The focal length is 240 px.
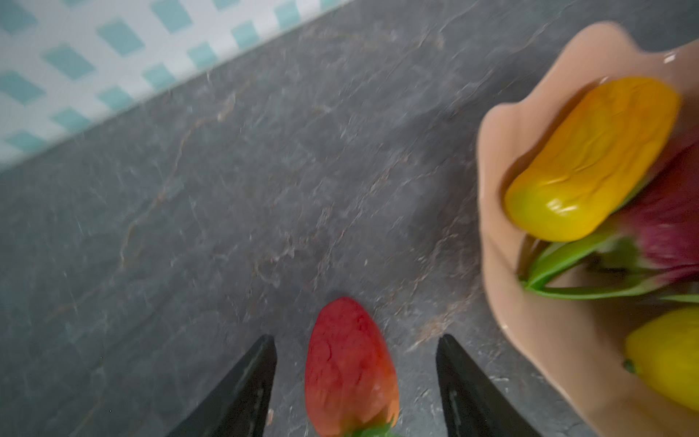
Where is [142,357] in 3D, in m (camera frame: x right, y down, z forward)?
(-0.170, 0.109, 0.196)

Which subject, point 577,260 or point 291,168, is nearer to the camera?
point 577,260

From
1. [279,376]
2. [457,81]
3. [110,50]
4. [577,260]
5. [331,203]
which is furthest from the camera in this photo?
[110,50]

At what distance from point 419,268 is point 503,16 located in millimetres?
273

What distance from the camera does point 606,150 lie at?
0.466 ft

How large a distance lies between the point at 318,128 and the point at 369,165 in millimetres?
66

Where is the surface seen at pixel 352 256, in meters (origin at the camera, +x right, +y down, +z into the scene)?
(-0.001, 0.034, 0.201)

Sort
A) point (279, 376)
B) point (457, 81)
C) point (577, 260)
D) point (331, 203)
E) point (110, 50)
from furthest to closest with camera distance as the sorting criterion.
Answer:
point (110, 50)
point (457, 81)
point (331, 203)
point (279, 376)
point (577, 260)

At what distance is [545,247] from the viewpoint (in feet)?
0.527

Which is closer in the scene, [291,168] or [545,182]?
[545,182]

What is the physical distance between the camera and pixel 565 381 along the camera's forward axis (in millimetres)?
117

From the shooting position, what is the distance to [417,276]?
18.9cm

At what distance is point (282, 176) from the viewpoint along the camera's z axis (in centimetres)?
23.4

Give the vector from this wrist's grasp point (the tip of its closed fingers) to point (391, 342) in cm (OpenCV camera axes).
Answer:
(2.9, 3.7, 8.3)

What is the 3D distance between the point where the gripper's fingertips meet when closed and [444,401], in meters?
0.036

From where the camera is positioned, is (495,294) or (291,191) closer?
(495,294)

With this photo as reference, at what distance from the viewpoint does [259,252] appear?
0.695 ft

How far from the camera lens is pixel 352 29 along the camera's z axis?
284 mm

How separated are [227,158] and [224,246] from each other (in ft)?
0.279

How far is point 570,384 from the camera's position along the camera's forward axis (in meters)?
0.117

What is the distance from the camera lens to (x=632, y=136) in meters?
0.141

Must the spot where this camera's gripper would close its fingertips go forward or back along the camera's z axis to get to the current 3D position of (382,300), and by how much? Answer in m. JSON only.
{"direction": "forward", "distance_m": 0.093}

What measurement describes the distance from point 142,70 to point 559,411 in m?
0.496

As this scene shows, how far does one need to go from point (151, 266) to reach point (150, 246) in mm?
18

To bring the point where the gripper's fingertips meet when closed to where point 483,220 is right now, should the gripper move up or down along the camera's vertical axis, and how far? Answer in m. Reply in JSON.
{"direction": "up", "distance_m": 0.046}

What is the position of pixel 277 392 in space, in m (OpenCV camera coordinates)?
(-0.055, 0.122, 0.176)

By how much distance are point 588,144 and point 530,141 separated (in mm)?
33
